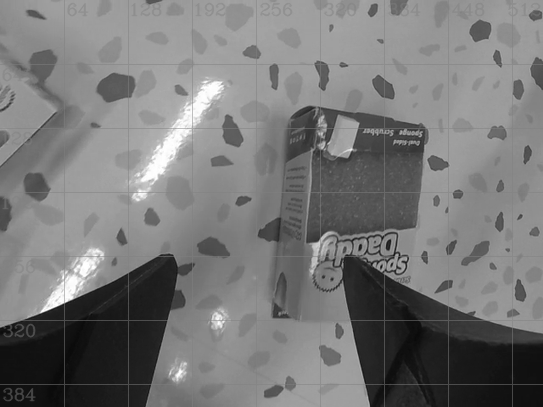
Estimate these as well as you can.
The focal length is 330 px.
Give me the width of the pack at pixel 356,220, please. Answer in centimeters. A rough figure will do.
8
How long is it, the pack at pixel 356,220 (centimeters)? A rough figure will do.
11
